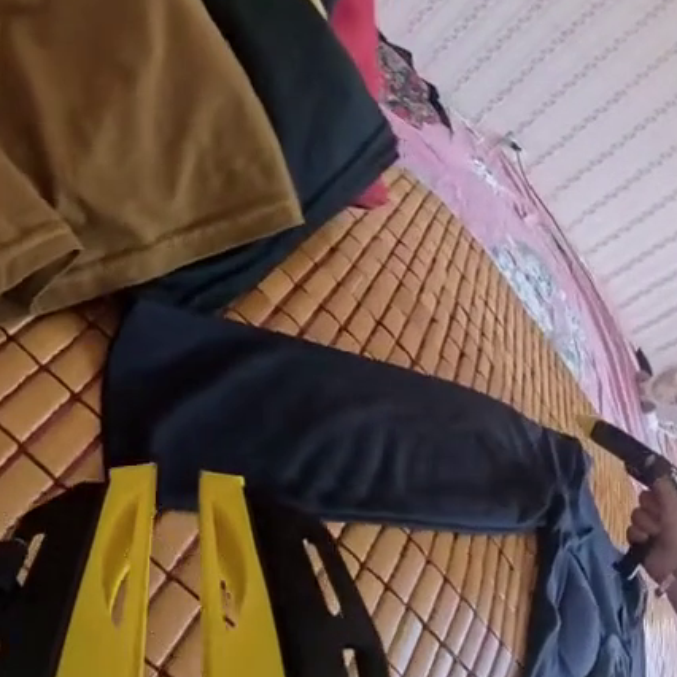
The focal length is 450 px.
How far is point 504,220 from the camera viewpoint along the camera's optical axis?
98.5 cm

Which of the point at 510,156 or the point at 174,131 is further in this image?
the point at 510,156

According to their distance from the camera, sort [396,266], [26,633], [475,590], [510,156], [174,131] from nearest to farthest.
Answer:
[26,633] < [174,131] < [475,590] < [396,266] < [510,156]

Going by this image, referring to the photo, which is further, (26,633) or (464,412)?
(464,412)

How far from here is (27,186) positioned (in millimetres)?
175

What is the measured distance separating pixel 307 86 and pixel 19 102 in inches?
6.13

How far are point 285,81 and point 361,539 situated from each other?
275 mm

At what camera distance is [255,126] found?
22.6cm

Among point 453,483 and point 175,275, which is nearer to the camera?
point 175,275

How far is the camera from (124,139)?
0.660 ft

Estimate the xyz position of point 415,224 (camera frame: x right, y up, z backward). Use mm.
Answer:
(103, 147, -595)

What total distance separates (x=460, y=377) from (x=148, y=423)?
33.4cm

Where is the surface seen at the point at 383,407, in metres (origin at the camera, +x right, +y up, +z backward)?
(0.035, -0.050, -0.340)

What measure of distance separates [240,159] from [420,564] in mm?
279

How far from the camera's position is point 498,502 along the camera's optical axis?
38.6 cm

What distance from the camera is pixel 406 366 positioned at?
0.405 m

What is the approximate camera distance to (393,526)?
0.954 ft

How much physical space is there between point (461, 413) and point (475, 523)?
0.103 meters

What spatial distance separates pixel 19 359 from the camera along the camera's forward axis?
7.36 inches

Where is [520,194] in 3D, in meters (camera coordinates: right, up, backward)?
(0.541, 0.429, -1.294)

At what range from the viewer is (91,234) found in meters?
0.207

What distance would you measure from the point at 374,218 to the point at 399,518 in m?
0.343

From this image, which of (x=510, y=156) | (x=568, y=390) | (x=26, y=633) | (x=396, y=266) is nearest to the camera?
(x=26, y=633)
